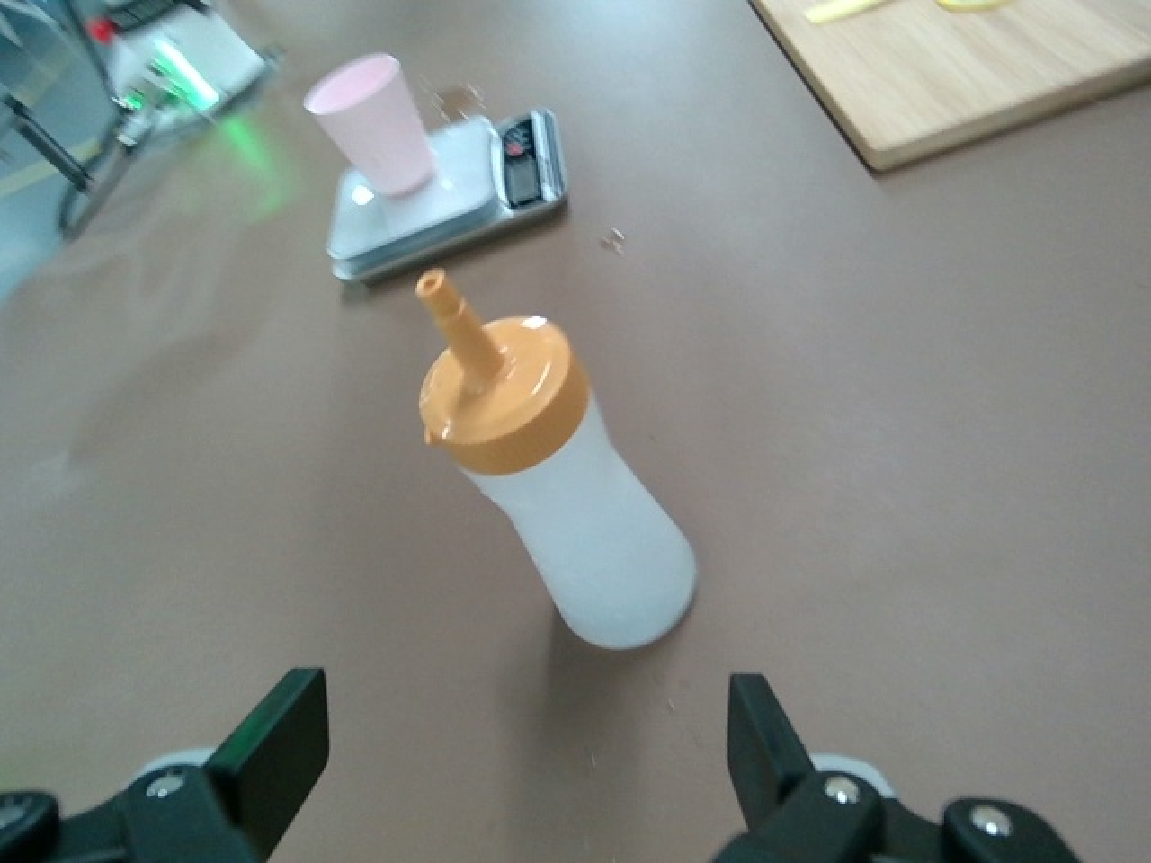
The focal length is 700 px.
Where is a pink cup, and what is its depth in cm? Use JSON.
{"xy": [362, 103], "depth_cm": 49.9}
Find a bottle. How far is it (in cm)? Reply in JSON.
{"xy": [509, 405], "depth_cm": 20.6}
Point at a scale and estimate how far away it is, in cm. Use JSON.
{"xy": [497, 180], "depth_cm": 55.4}
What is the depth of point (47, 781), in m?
0.385
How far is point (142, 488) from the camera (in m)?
0.517
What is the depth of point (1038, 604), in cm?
27.4
